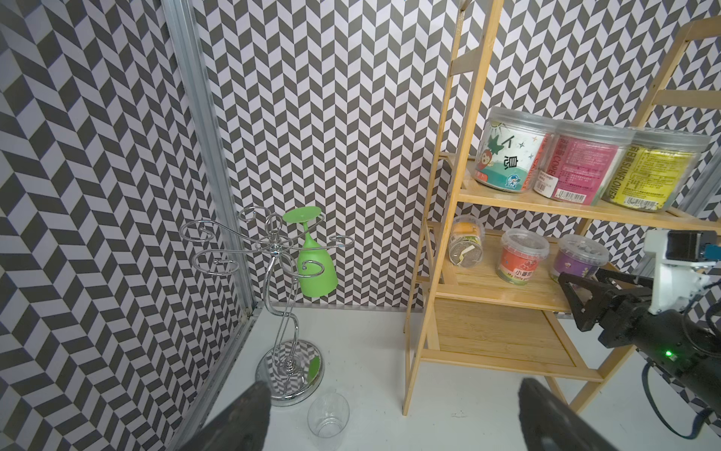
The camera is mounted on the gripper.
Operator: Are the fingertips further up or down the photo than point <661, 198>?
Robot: down
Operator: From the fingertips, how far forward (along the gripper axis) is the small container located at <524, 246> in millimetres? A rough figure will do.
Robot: ~281 mm
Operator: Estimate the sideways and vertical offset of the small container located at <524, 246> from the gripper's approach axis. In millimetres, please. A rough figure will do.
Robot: right by 218 mm, down by 93 mm
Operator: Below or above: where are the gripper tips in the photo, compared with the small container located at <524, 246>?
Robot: below
